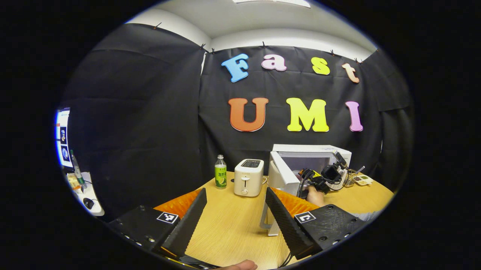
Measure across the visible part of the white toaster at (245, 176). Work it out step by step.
Actual size ≈ 12.0 cm
Edges: (234, 176), (262, 178)
Size in pixels = √((262 - 234)² + (178 - 176)²) = 28 px
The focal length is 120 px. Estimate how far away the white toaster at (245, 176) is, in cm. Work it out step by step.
Depth = focal length · actual size / size in pixels = 120 · 12.0 / 28 = 51.4 cm
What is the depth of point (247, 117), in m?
0.923
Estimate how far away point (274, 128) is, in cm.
86.4
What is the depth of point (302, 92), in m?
0.808
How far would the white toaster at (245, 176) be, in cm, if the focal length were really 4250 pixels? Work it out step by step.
Depth = focal length · actual size / size in pixels = 4250 · 12.0 / 28 = 1821.4 cm
